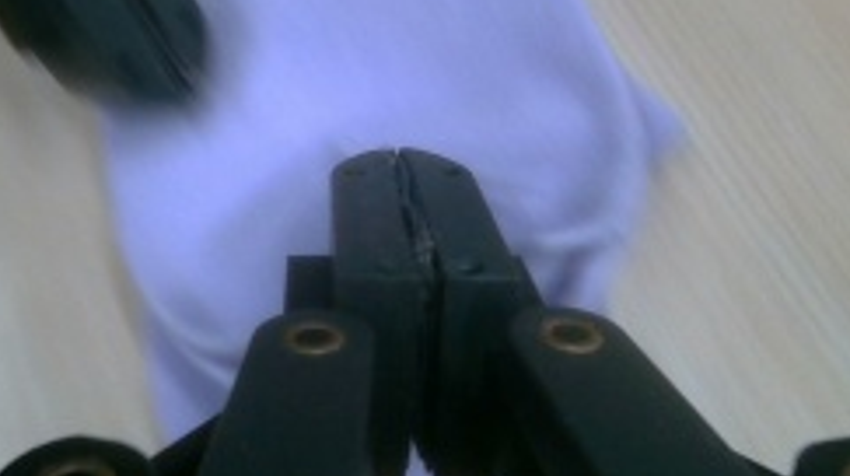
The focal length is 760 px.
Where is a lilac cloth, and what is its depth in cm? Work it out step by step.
Location: (404, 33)
Edge pixels: (117, 214), (615, 63)
Size in the image = √((615 − 117)² + (214 − 63)²) = 520 px
Real size ≈ 9.6 cm
Depth = focal length × real size ÷ size in the image = 760 × 9.6 ÷ 520 = 14.0 cm
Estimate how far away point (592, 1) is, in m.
0.151
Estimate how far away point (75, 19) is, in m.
0.108
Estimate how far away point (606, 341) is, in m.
0.064
